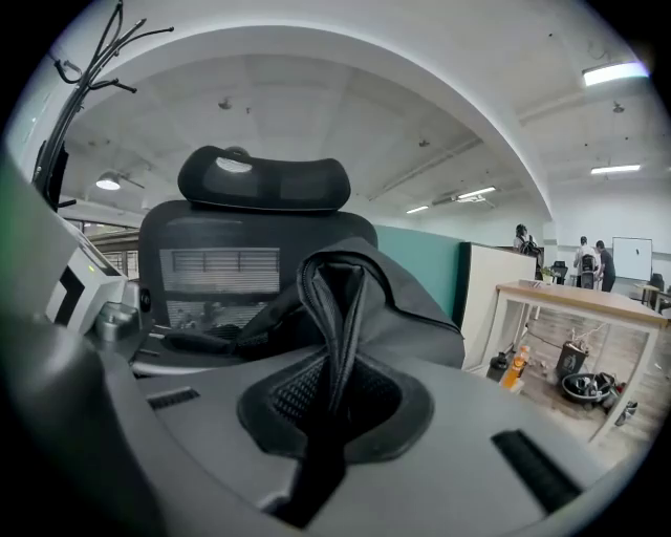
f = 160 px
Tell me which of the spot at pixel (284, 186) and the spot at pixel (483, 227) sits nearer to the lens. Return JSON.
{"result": "spot at pixel (284, 186)"}
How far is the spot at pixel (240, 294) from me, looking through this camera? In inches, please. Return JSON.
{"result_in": 9.8}
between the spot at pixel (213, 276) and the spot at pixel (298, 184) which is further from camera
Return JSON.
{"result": "spot at pixel (298, 184)"}
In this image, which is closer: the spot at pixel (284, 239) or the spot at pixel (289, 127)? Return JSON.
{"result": "spot at pixel (284, 239)"}
